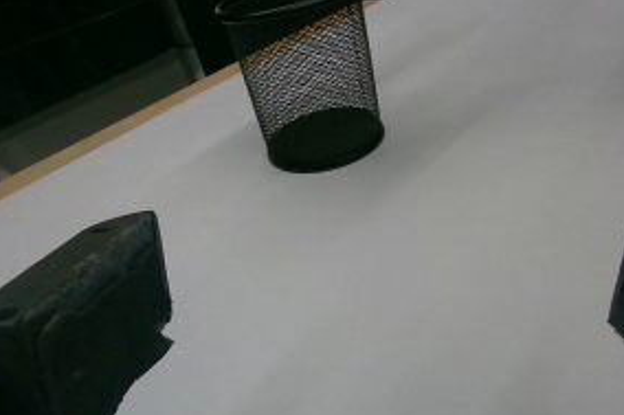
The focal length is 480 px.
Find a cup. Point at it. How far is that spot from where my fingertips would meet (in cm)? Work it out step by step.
Where the fingertips would meet: pixel (398, 261), depth ≈ 11.2 cm
Cup: pixel (315, 82), depth ≈ 28.1 cm
Ahead = object depth - fingertip depth = 28.1 - 11.2 = 16.9 cm
Right of the fingertips ≈ -3.4 cm
Down from the fingertips ≈ -10.3 cm
Total distance = √(ahead² + right² + down²) = √(16.9² + (-3.4)² + (-10.3)²) = 20.1 cm
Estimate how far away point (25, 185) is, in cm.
42.2
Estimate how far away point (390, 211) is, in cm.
26.2
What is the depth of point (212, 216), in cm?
29.2
